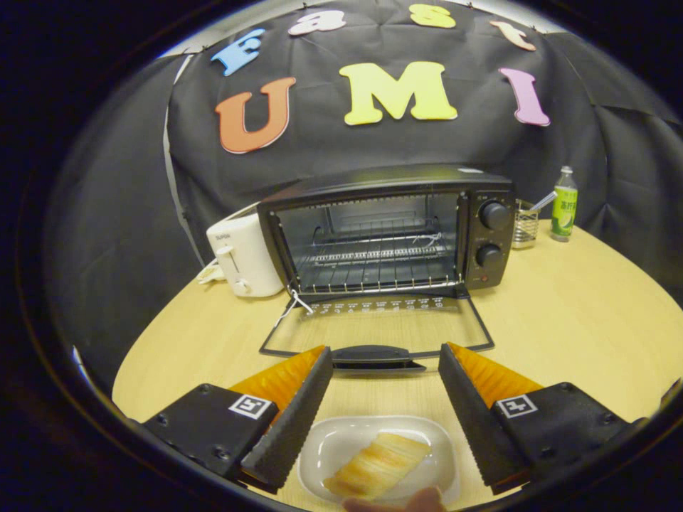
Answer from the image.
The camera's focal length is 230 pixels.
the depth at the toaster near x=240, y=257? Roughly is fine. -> roughly 36 cm
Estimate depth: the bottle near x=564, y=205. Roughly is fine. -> roughly 32 cm
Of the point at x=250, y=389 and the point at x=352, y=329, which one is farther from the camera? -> the point at x=352, y=329
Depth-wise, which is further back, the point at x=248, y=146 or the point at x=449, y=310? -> the point at x=248, y=146
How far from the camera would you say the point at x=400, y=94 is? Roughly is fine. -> roughly 52 cm
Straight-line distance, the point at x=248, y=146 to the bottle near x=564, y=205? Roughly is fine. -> roughly 93 cm
